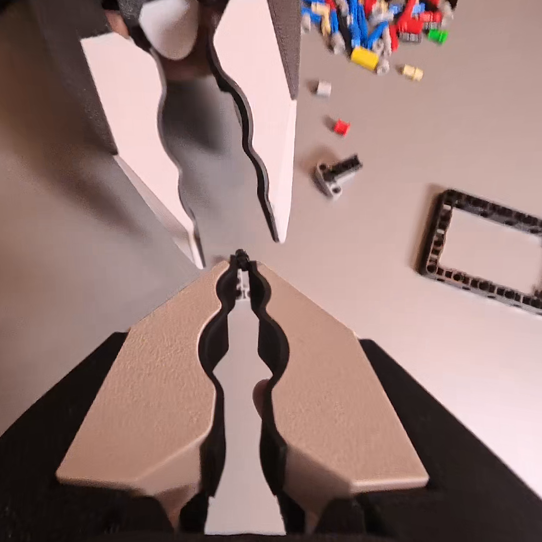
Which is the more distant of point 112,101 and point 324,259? point 324,259
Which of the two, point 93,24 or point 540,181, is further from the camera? point 540,181
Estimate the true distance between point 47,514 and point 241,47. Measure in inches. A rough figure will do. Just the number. 6
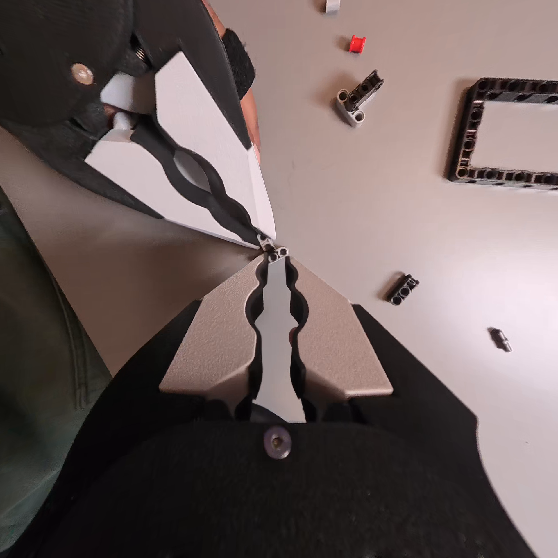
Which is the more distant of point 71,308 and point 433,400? point 71,308
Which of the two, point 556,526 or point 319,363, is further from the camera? point 556,526
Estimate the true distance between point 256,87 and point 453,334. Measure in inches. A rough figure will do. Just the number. 9
